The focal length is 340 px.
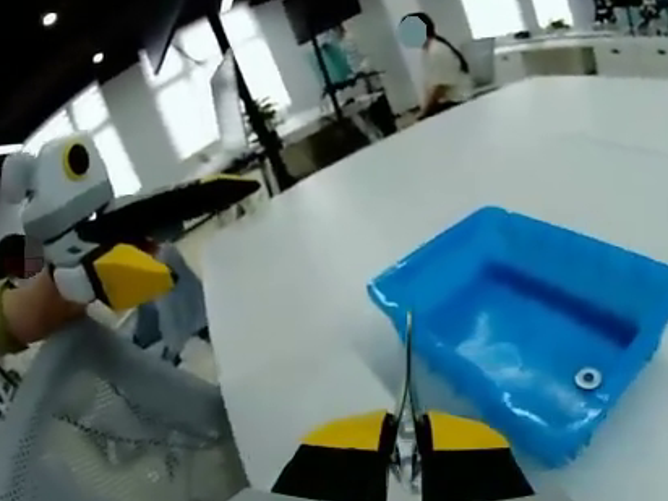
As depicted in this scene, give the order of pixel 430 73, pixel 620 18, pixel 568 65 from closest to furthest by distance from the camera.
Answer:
pixel 430 73, pixel 568 65, pixel 620 18

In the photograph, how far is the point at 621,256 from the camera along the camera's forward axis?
144 mm

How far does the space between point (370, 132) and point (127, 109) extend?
127.38 inches

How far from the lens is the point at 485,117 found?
0.67m

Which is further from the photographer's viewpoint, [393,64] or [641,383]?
[393,64]

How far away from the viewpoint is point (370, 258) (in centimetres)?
36.7

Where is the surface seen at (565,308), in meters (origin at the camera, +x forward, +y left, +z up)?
(0.192, -0.155, -0.041)

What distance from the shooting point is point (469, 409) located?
0.577 ft

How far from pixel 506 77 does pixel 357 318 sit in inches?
122.77

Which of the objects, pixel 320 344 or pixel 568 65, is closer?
pixel 320 344

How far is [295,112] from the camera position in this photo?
4198 mm

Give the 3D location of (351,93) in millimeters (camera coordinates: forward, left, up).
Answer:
(2220, -83, 1095)

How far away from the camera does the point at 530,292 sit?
22.0 centimetres

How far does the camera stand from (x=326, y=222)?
1.652ft

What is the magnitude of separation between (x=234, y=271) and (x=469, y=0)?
5.57 m

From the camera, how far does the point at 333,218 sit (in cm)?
50.9

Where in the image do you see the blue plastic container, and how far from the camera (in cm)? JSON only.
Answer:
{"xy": [530, 302], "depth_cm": 21.4}

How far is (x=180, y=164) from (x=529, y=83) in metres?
4.01
